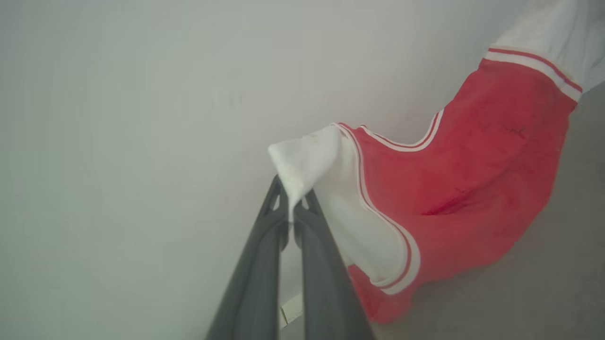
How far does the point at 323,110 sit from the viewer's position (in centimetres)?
31.2

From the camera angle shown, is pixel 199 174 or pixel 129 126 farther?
pixel 199 174

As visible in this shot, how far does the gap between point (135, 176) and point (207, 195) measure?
9.0 cm

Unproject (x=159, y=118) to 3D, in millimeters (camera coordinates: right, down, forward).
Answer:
(-161, -50, 260)

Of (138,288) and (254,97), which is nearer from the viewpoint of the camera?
(254,97)

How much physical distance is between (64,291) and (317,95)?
1.561 ft

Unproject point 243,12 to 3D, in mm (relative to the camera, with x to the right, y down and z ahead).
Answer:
(-60, -157, 238)

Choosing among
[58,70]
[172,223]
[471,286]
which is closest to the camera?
[58,70]

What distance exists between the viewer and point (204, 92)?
262 mm

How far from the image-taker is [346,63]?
29.1cm

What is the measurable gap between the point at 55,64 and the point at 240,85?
0.585 ft

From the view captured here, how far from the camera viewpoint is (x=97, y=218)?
11.46 inches

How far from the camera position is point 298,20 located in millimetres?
255

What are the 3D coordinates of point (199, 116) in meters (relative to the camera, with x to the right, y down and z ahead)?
(-0.120, -0.055, 0.271)

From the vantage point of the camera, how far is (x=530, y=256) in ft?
0.851

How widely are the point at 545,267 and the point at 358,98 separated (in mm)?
298

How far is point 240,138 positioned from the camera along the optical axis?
29.7cm

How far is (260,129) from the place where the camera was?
299mm

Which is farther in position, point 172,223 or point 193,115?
point 172,223

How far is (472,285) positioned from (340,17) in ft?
1.151

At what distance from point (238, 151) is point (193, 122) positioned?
0.214ft

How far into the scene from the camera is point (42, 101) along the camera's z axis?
0.220m

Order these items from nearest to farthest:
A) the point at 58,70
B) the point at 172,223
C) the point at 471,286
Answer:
the point at 58,70, the point at 471,286, the point at 172,223
